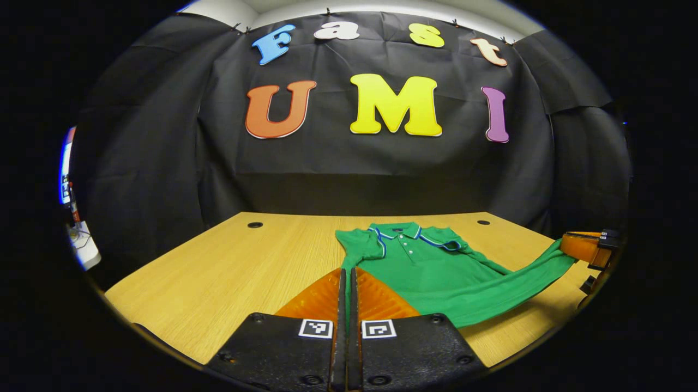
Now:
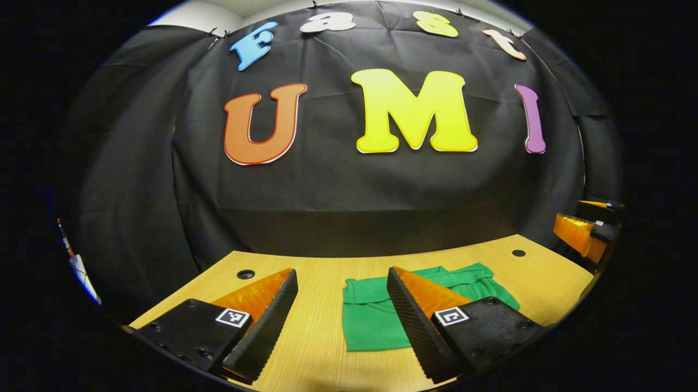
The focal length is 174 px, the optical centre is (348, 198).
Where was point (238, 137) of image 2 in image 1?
[258, 117]
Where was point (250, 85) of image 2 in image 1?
[269, 77]
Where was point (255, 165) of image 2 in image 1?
[271, 139]
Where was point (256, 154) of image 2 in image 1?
[272, 131]
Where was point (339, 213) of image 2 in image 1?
[334, 175]
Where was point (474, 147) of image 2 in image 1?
[439, 133]
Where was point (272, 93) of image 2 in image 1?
[289, 86]
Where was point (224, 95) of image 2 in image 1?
[247, 84]
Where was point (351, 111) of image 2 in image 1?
[348, 103]
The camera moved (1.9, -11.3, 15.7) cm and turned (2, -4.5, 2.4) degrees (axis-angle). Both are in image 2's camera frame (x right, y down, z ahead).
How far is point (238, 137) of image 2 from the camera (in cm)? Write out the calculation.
In image 1: (258, 117)
Lens distortion: too large to triangulate
Depth ≈ 42.6 cm
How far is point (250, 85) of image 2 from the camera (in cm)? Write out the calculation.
In image 1: (269, 77)
Lens distortion: too large to triangulate
Depth ≈ 40.1 cm
